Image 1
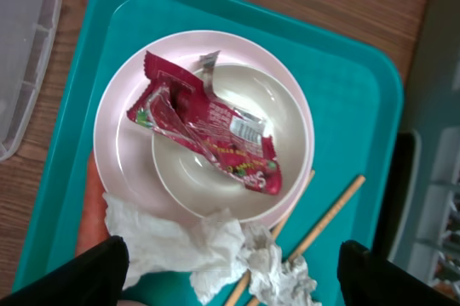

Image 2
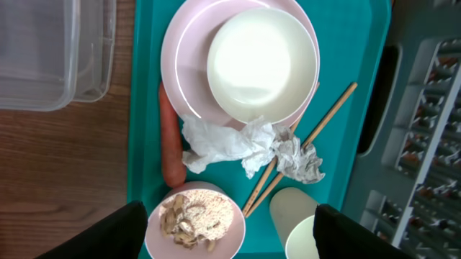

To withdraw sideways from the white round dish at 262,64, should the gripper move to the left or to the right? left
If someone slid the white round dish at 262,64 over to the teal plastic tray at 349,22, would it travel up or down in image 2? up
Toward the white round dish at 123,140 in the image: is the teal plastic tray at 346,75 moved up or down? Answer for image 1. down
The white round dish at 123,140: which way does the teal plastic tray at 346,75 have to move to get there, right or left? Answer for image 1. left
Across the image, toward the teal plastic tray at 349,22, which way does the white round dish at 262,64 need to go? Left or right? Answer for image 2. right
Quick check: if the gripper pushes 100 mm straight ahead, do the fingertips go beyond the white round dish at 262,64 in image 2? no
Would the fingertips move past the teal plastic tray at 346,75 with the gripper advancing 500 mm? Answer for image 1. yes
